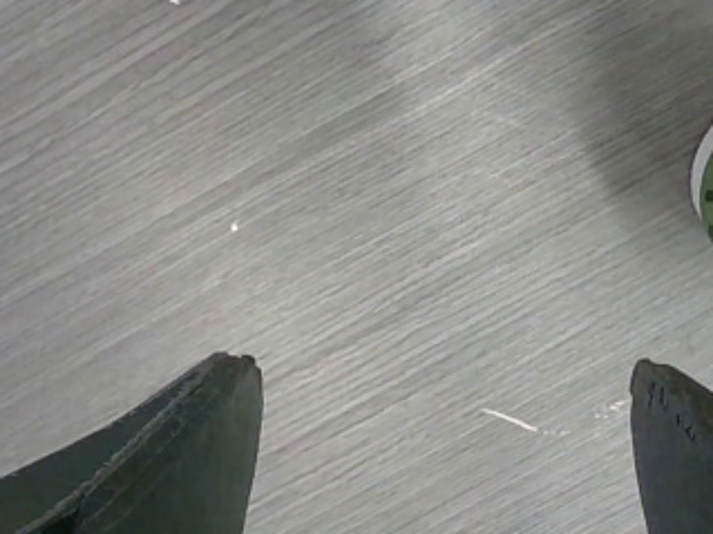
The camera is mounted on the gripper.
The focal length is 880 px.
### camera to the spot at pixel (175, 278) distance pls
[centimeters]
30 centimetres

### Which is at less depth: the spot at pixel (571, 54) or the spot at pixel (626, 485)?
the spot at pixel (571, 54)

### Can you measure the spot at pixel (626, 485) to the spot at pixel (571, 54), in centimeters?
18 centimetres

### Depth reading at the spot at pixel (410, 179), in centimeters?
29 centimetres

